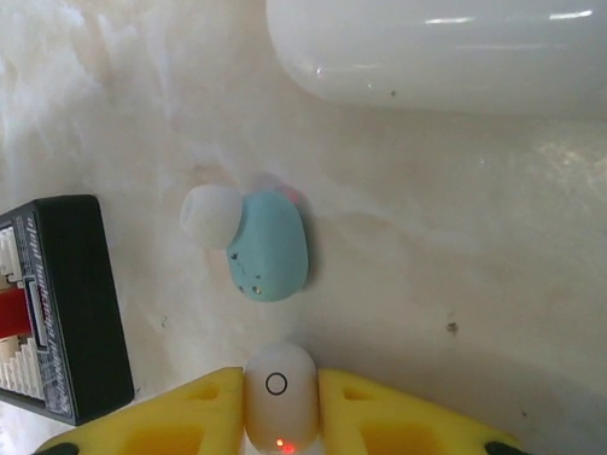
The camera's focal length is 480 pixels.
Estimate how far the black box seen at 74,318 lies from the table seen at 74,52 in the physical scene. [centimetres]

8.2 cm

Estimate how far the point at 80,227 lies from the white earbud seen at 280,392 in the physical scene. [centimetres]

8.6 cm

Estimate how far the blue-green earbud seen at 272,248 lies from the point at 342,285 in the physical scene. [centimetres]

1.6 cm

